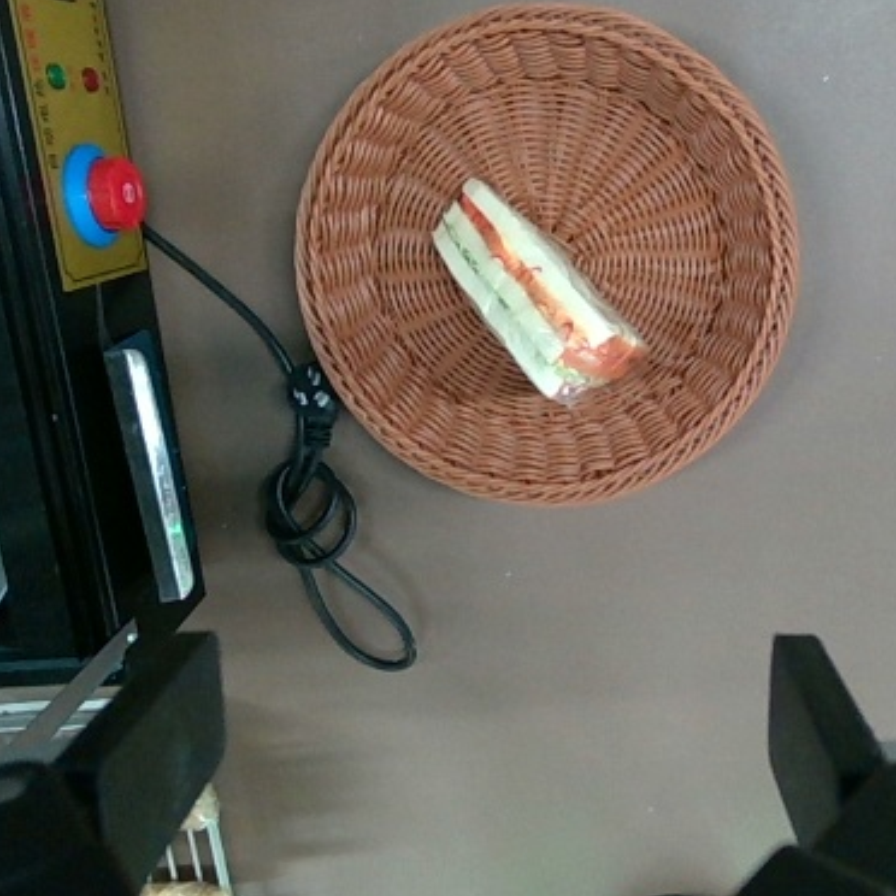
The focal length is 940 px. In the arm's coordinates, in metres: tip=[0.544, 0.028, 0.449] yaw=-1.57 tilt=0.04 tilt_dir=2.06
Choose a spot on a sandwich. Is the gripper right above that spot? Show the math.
Sandwich: pixel (535, 292)
Going straight down, the gripper lands at: (569, 333)
Gap right in the image: about -0.019 m
Gap up in the image: about 0.018 m
Image right, in the arm's axes = (cos(yaw), sin(yaw)) = (cos(-1.57), sin(-1.57)) = (0.001, -1.000)
Image up, in the arm's axes = (-sin(yaw), cos(yaw)) = (1.000, 0.001)
Move = gap right * image right + gap up * image up = -0.019 * (0.001, -1.000) + 0.018 * (1.000, 0.001) = (0.018, 0.019) m
Goal = tip + move = (0.544, 0.028) + (0.018, 0.019) = (0.562, 0.047) m
Distance to move = sqrt(0.018^2 + 0.019^2) = 0.026 m
Lined up (within 0.02 m)? 0.026 >= 0.02, so no
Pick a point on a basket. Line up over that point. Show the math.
Basket: pixel (690, 124)
Going straight down, the gripper lands at: (569, 333)
Gap right in the image: about 0.069 m
Gap up in the image: about 0.109 m
Image right, in the arm's axes = (cos(yaw), sin(yaw)) = (cos(-1.57), sin(-1.57)) = (0.001, -1.000)
Image up, in the arm's axes = (-sin(yaw), cos(yaw)) = (1.000, 0.001)
Move = gap right * image right + gap up * image up = 0.069 * (0.001, -1.000) + 0.109 * (1.000, 0.001) = (0.109, -0.069) m
Goal = tip + move = (0.544, 0.028) + (0.109, -0.069) = (0.653, -0.041) m
Distance to move = sqrt(0.109^2 + (-0.069)^2) = 0.129 m
Already lined up (within 0.02 m)? 0.129 >= 0.02, so no
